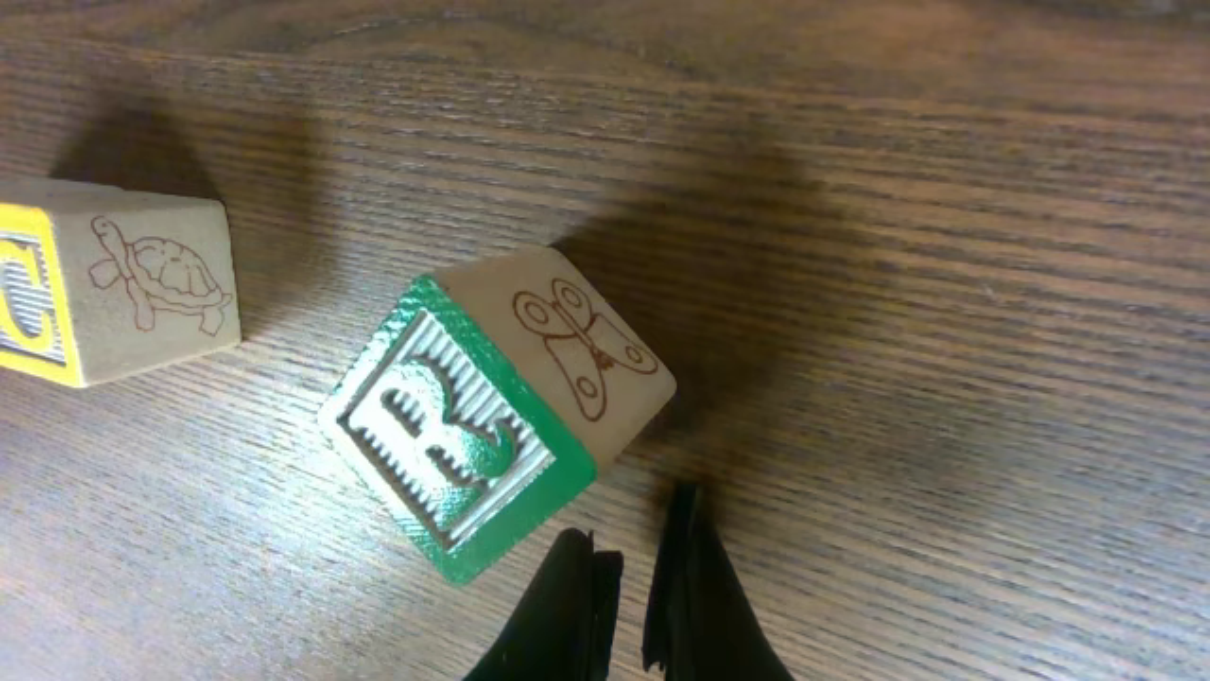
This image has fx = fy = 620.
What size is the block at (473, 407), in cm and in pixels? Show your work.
Actual size ≈ 4.0 cm
Edge pixels: (378, 493), (598, 295)
Size in the image = sqrt((598 - 378)^2 + (493 - 295)^2) = 296 px
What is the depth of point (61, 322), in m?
0.099
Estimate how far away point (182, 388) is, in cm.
13.9
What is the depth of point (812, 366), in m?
0.084
